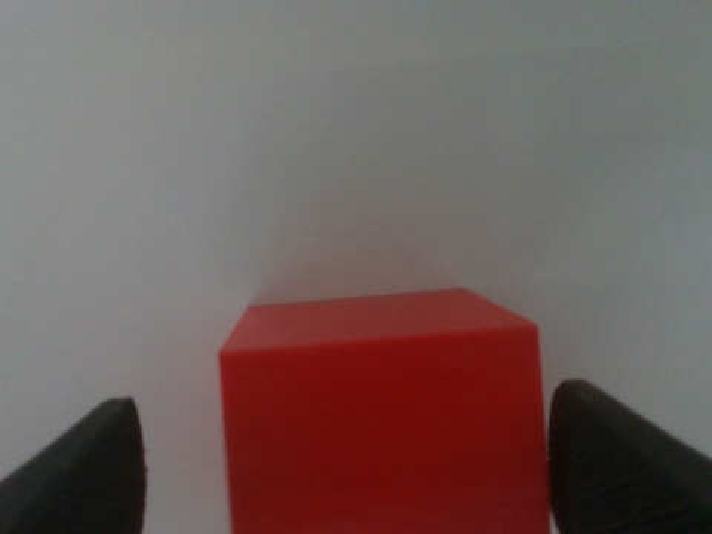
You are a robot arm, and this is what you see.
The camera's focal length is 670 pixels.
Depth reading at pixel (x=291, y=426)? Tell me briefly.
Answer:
Roughly 113 millimetres from the viewpoint.
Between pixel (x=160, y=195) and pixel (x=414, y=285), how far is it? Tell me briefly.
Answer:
That's roughly 67 millimetres.
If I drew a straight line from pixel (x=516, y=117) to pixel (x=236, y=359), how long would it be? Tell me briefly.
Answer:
Looks like 99 millimetres.
